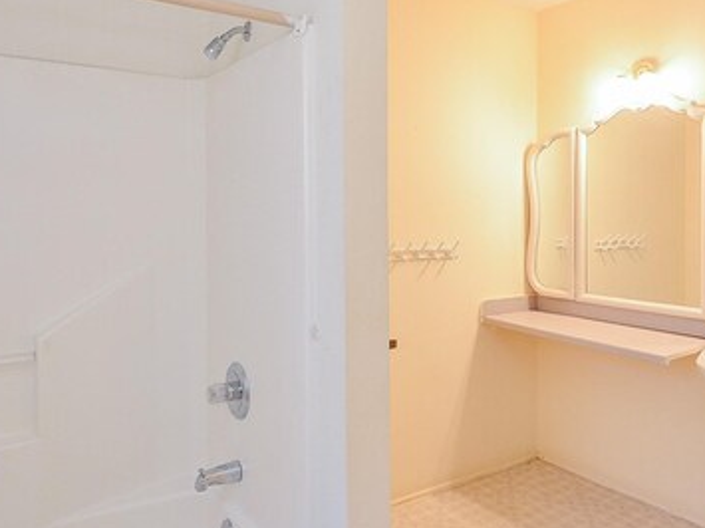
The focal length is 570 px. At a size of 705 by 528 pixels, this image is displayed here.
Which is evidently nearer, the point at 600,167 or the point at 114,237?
the point at 114,237

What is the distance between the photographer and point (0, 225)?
1.61 m

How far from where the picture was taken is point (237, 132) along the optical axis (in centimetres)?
171

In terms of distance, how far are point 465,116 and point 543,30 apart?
714mm

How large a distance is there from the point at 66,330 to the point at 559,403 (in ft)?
7.95

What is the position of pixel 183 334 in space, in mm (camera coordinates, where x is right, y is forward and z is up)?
(-577, 1914, -239)

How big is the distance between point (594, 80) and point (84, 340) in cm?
250

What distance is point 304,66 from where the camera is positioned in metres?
1.34

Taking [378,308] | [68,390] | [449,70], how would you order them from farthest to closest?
[449,70]
[68,390]
[378,308]

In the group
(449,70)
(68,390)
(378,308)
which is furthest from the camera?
(449,70)

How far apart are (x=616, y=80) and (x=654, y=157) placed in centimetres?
40

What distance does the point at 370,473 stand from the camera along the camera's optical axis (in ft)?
4.24

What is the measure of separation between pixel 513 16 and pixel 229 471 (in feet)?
8.38

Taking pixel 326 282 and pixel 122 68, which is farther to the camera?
pixel 122 68

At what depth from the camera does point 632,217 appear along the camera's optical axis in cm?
268

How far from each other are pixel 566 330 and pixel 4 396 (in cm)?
222

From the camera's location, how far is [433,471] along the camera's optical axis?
2777mm

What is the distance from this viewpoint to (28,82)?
1638 mm

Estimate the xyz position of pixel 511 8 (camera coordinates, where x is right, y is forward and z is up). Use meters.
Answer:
(0.80, 2.93, 1.30)

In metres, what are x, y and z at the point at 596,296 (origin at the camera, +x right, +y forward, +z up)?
(1.15, 2.78, -0.15)

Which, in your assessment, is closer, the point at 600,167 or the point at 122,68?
the point at 122,68

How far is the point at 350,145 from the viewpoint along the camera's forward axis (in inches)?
49.2

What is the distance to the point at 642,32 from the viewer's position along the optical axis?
8.50ft
